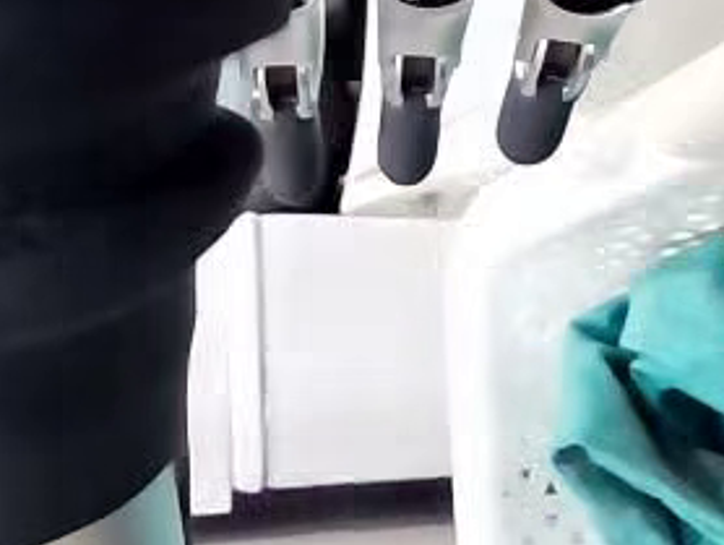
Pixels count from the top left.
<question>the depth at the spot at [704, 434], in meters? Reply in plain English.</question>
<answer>The spot at [704, 434] has a depth from the camera of 0.238 meters.</answer>
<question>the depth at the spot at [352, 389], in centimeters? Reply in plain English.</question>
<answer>The depth of the spot at [352, 389] is 48.7 centimeters.</answer>
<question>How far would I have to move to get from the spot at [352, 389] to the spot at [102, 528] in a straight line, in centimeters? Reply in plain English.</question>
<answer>As the crow flies, the spot at [352, 389] to the spot at [102, 528] is 42.4 centimeters.</answer>
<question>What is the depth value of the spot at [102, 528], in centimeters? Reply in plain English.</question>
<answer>The spot at [102, 528] has a depth from the camera of 6.6 centimeters.</answer>
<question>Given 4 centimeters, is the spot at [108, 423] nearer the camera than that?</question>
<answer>no</answer>
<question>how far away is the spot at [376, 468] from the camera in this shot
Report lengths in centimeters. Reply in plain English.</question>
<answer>Measured from the camera, the spot at [376, 468] is 48.6 centimeters away.</answer>
